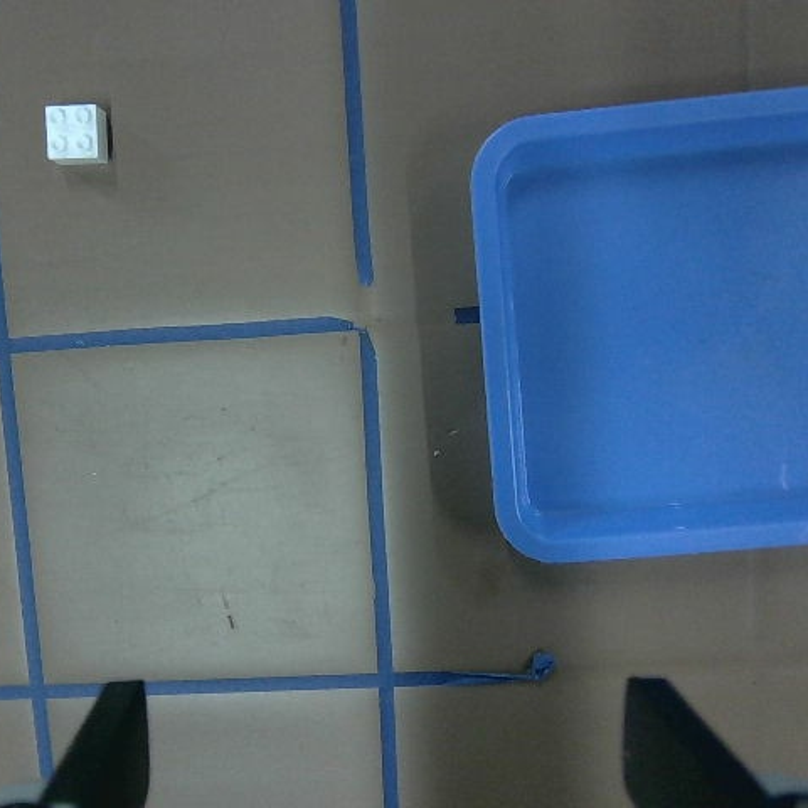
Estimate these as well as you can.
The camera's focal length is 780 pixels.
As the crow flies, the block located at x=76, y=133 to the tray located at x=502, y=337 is 29.0 centimeters.
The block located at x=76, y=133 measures 3.9 centimeters across.
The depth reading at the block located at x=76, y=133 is 48.4 centimeters.
